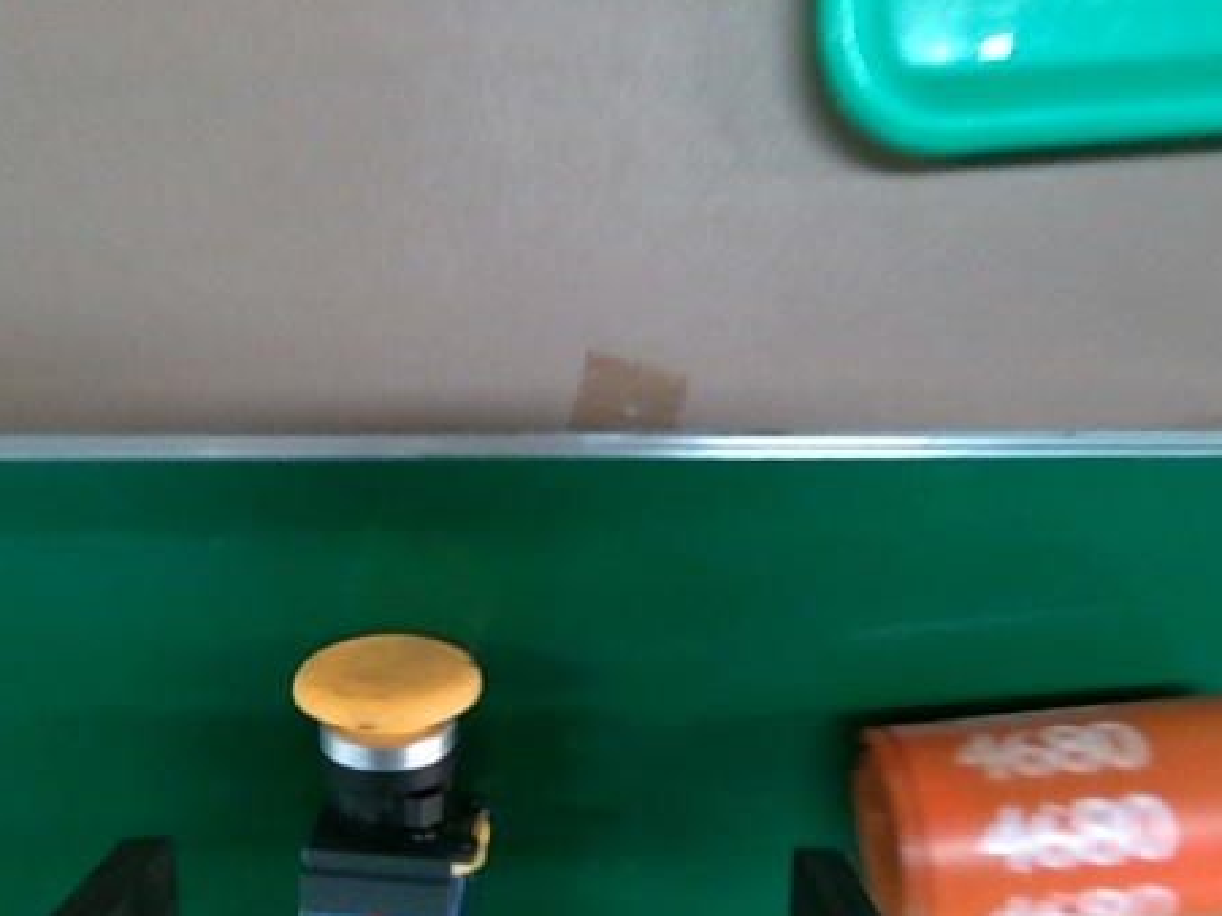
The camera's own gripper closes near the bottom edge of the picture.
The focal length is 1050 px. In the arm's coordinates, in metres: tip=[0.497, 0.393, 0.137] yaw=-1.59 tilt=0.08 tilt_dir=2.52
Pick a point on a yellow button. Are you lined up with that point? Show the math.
Yellow button: at (388, 689)
Spot straight below the gripper: (524, 702)
Gap right in the image: about -0.026 m
Gap up in the image: about 0.010 m
Image right, in the arm's axes = (cos(yaw), sin(yaw)) = (cos(-1.59), sin(-1.59)) = (-0.019, -1.000)
Image up, in the arm's axes = (-sin(yaw), cos(yaw)) = (1.000, -0.019)
Move = gap right * image right + gap up * image up = -0.026 * (-0.019, -1.000) + 0.010 * (1.000, -0.019) = (0.010, 0.026) m
Goal = tip + move = (0.497, 0.393) + (0.010, 0.026) = (0.507, 0.419) m
Distance to move = sqrt(0.010^2 + 0.026^2) = 0.028 m
Lined up (within 0.02 m)? 0.028 >= 0.02, so no
